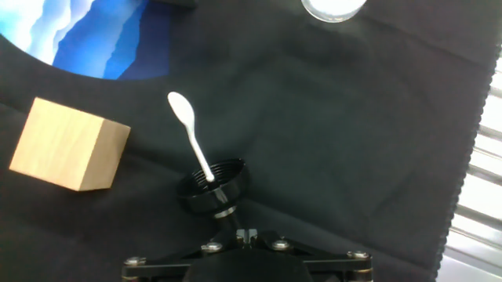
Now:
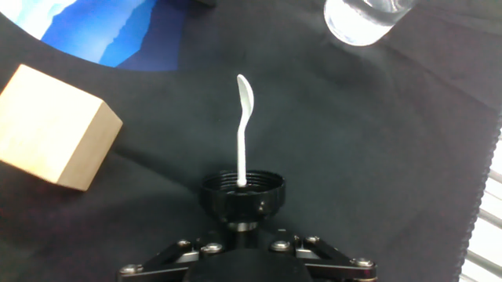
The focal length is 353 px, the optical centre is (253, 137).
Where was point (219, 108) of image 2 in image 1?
[210, 103]
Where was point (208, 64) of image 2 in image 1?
[196, 64]
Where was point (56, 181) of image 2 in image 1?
[78, 188]
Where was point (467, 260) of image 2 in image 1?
[457, 215]
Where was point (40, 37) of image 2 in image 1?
[51, 63]
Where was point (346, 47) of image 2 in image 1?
[325, 25]
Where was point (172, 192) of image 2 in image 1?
[179, 181]
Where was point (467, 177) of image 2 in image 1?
[455, 136]
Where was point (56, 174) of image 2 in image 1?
[77, 183]
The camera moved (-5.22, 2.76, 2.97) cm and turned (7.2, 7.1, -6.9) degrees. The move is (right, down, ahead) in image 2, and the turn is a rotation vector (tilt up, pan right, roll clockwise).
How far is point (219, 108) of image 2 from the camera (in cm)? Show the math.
Same point in image 1: (210, 103)
Lens distortion: small
With the camera's turn undone = (210, 103) rotated by (-7.2, -7.1, 6.9) degrees = (167, 139)
Parallax in x = 167 − 219 = -52 px
Pixels from centre = 167 − 253 = -86 px
Depth = (focal length × move right − pixels from centre × move ahead) / parallax = (353 × (-5.22) − (-86) × 2.97) / (-52) = (-1842.66 − (-255.42)) / (-52) = -1587.24 / (-52) = 30.5 cm
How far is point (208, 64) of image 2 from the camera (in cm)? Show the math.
Same point in image 1: (196, 64)
Lens distortion: small
With the camera's turn undone = (196, 64) rotated by (-7.2, -7.1, 6.9) degrees = (158, 99)
Parallax in x = 158 − 208 = -50 px
Pixels from centre = 158 − 253 = -95 px
Depth = (focal length × move right − pixels from centre × move ahead) / parallax = (353 × (-5.22) − (-95) × 2.97) / (-50) = (-1842.66 − (-282.15)) / (-50) = -1560.51 / (-50) = 31.2 cm
